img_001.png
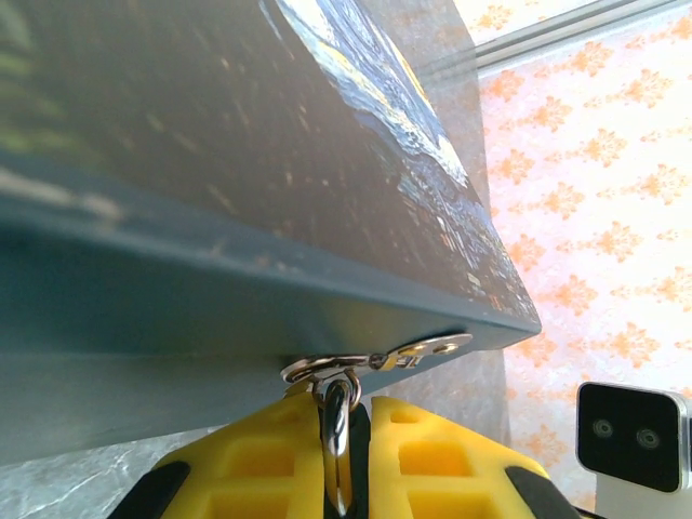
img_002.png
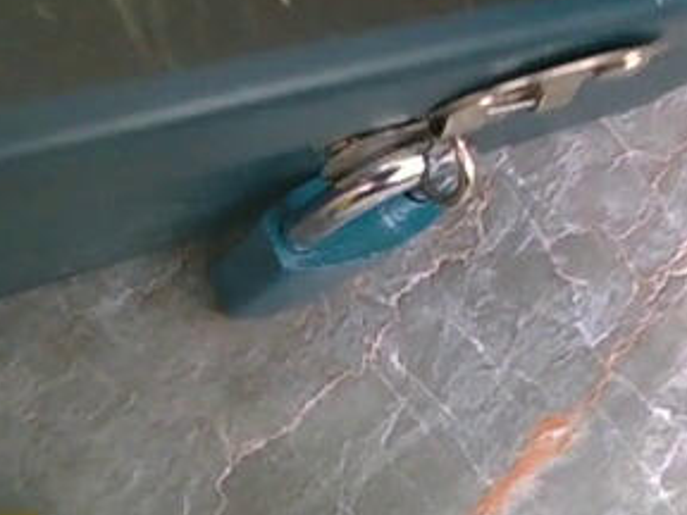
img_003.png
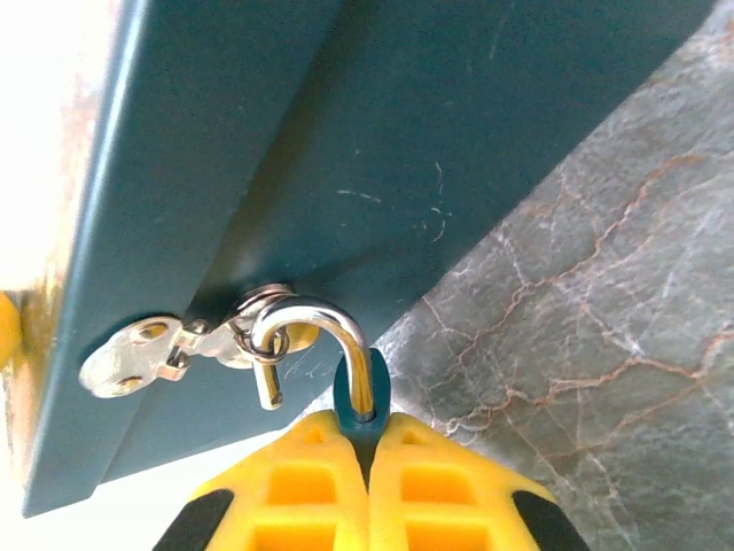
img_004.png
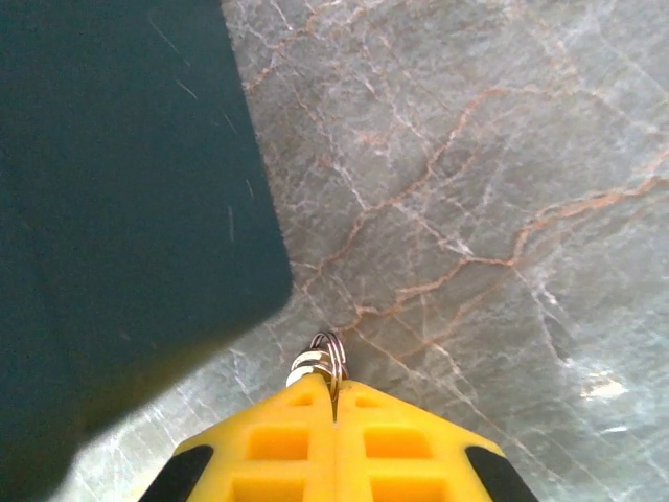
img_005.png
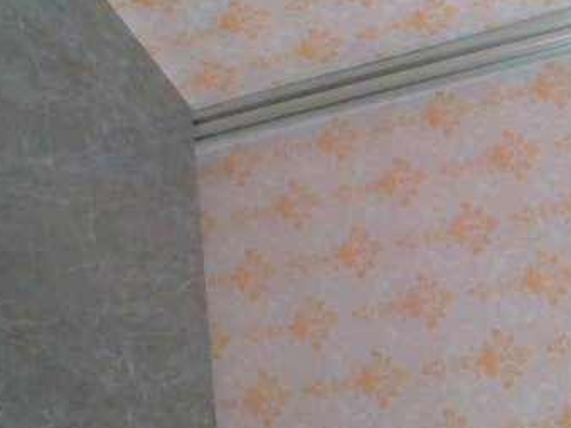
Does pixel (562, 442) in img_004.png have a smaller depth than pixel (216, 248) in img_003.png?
No.
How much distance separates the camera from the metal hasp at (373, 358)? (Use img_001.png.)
8.5 cm.
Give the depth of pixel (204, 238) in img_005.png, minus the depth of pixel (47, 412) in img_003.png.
71.4 cm.
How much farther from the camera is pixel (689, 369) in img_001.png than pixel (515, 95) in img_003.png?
47.4 cm.
